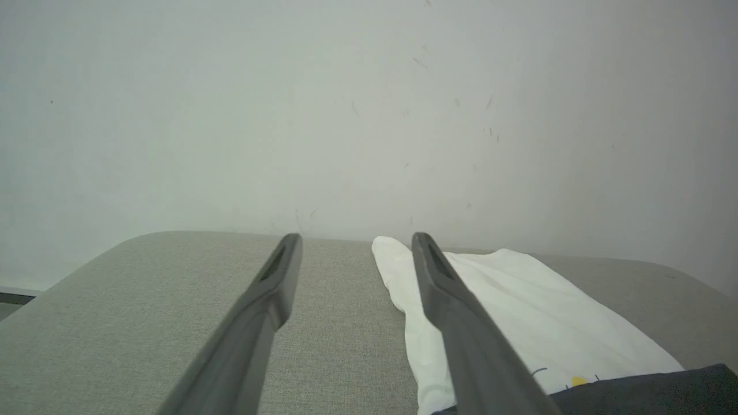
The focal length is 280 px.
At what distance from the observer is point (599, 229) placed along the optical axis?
2.170ft

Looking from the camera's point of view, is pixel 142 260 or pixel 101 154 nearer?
pixel 142 260

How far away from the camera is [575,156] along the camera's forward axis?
1.942ft

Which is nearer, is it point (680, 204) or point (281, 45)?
point (281, 45)

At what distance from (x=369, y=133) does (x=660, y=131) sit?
0.620 m

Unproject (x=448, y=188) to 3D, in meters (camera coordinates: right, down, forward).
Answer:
(0.176, -0.024, 0.618)

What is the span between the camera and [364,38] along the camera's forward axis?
0.501m

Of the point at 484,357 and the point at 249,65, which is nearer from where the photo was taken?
the point at 484,357

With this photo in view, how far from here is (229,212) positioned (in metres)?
0.641

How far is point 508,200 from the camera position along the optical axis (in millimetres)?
630

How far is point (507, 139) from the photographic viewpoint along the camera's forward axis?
1.889 ft

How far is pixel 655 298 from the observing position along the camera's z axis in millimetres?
383

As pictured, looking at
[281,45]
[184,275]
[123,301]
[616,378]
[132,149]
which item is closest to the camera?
[616,378]

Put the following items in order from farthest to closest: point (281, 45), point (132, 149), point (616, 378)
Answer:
point (132, 149), point (281, 45), point (616, 378)

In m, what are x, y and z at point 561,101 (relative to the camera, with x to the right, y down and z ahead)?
(0.381, -0.195, 0.546)

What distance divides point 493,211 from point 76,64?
904 millimetres

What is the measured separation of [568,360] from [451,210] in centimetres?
39.2

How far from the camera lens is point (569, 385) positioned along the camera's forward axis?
0.247 meters

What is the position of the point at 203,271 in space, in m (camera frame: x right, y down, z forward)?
(-0.225, 0.098, 0.383)

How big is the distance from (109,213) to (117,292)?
43.6 cm

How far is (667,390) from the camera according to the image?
22.1 cm

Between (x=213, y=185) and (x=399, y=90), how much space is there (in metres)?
0.443

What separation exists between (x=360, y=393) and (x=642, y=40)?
0.752 meters
